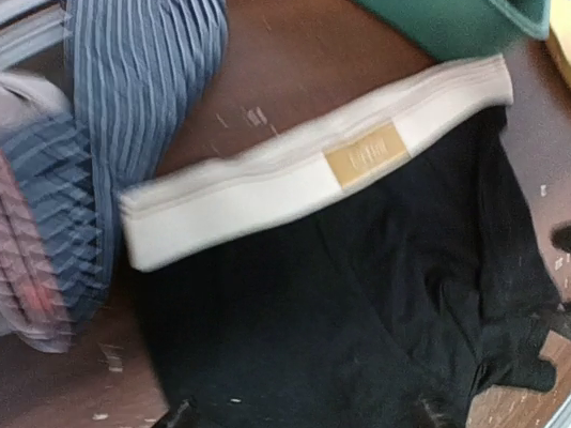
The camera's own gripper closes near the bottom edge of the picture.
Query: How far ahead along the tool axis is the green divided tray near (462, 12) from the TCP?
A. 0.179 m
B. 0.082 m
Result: A
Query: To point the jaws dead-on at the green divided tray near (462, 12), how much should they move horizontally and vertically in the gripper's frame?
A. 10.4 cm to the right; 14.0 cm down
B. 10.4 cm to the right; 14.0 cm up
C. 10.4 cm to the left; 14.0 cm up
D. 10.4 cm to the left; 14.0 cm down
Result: B
